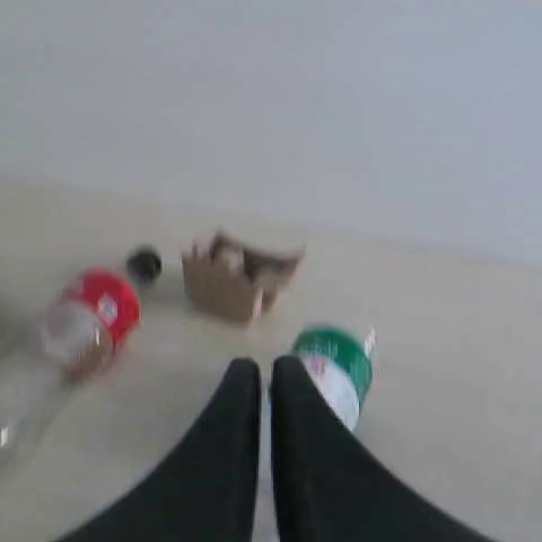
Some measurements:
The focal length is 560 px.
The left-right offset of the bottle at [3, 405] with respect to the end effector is 0.182 metres to the left.
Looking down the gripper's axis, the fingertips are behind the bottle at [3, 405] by 0.230 metres.
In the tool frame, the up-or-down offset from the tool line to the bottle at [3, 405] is 0.168 metres down.
